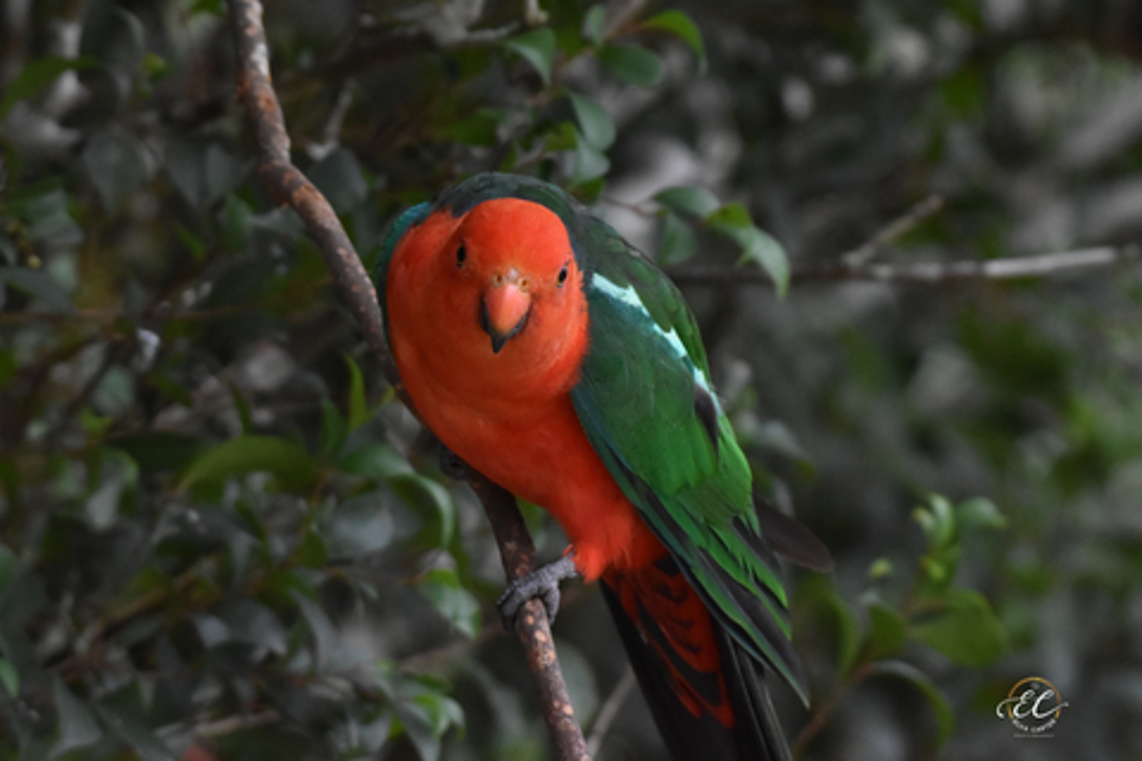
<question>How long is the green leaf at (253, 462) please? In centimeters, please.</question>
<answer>4.0</answer>
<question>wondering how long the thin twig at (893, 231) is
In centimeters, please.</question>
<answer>4.7</answer>
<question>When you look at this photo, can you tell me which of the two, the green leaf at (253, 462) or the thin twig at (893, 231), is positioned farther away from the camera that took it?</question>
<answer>thin twig</answer>
